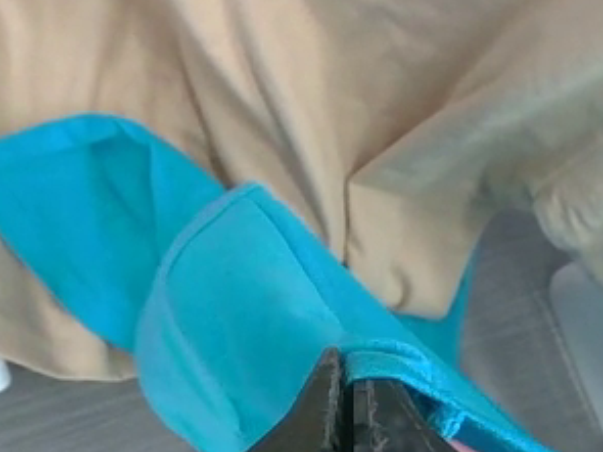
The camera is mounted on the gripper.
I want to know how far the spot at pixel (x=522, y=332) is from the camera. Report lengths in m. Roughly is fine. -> 0.53 m
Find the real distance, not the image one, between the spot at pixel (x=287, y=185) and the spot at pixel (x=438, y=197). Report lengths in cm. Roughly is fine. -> 9 cm
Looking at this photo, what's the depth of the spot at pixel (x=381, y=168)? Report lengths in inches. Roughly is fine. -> 17 in
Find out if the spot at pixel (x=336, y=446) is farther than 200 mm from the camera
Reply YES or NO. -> NO
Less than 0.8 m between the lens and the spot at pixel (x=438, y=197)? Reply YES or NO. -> YES
